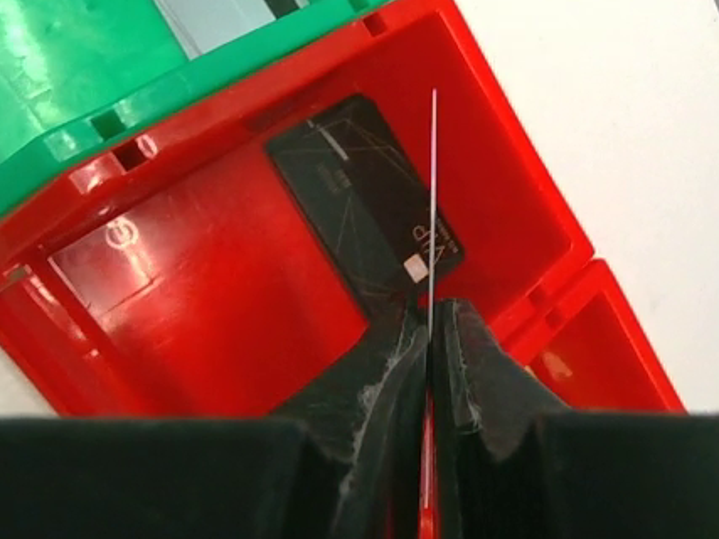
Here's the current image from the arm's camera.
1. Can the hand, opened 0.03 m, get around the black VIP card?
no
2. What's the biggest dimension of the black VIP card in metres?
0.089
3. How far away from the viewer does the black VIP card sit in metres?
0.289
